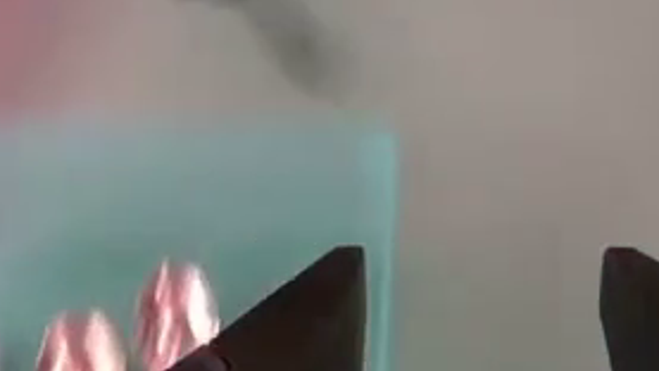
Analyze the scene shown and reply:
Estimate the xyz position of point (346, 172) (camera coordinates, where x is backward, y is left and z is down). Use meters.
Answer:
(-0.351, -0.008, -0.006)

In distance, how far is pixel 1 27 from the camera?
45.6cm

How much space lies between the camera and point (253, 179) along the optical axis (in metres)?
0.356

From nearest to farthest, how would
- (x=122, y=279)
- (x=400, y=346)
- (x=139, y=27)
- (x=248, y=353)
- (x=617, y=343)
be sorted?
1. (x=248, y=353)
2. (x=617, y=343)
3. (x=400, y=346)
4. (x=122, y=279)
5. (x=139, y=27)

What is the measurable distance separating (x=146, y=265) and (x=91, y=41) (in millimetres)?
159

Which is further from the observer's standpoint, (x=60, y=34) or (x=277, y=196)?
(x=60, y=34)

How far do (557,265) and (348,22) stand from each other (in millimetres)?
182

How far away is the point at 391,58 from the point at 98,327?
7.41 inches

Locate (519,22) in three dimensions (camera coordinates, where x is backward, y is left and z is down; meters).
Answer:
(-0.394, -0.100, -0.086)

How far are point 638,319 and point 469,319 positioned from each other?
0.212m

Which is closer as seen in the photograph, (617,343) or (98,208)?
(617,343)

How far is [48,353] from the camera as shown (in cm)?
30.4

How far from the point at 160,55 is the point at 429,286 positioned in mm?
203

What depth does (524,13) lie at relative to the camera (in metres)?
0.398

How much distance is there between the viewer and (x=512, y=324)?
0.292 metres

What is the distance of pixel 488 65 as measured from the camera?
0.378 meters

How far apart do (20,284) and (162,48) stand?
0.482 feet

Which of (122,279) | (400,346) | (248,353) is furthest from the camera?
(122,279)

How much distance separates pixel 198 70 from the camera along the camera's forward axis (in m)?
0.408

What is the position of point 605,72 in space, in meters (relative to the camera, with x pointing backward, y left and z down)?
(-0.364, -0.136, -0.055)

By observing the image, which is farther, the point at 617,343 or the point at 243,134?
the point at 243,134

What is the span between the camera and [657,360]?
8.4 centimetres

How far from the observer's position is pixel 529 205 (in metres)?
0.324
